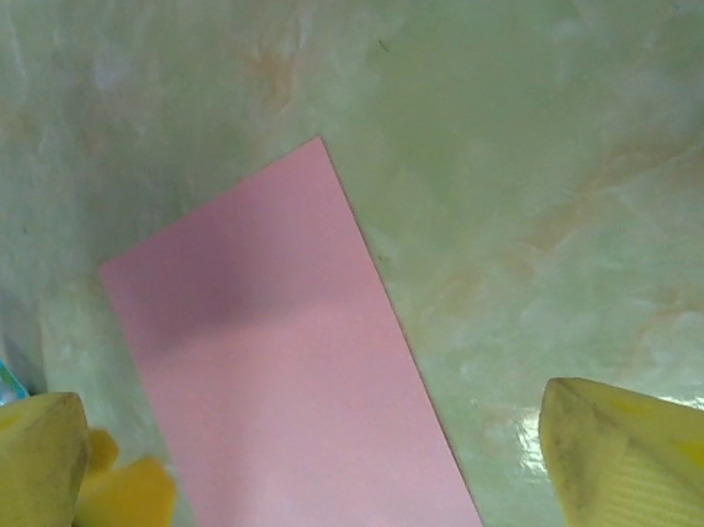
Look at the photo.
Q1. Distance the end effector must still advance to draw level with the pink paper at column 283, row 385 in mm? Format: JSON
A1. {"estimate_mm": 108}

